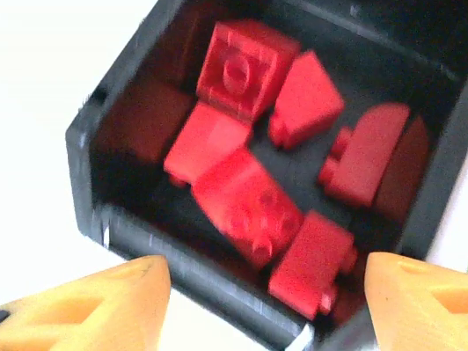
### Quick check: fingertips to the red lego at (309,105), along the approach axis, how far?
8.2 centimeters

### Quick check: fingertips to the small red plastic brick at (320,252), along the approach axis, how far?
3.1 centimeters

### Quick check: fingertips to the black plastic bin at (413,16), along the approach axis, how far?
10.9 centimeters

### Given the wrist camera frame, should the end effector be moved up or down to point directly at the black plastic bin at (413,16)?
up

